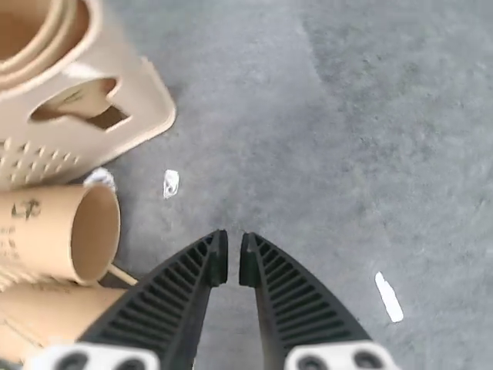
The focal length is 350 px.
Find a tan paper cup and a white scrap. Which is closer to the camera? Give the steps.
Tan paper cup: pixel (60, 230), depth ≈ 21.9 cm
White scrap: pixel (387, 293), depth ≈ 29.4 cm
Comparison: 21.9 < 29.4
Closer to the camera: tan paper cup
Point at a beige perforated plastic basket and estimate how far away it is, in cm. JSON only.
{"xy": [62, 127], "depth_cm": 20.3}
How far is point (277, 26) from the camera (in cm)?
30.9
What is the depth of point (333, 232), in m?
0.30
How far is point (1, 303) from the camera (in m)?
0.23
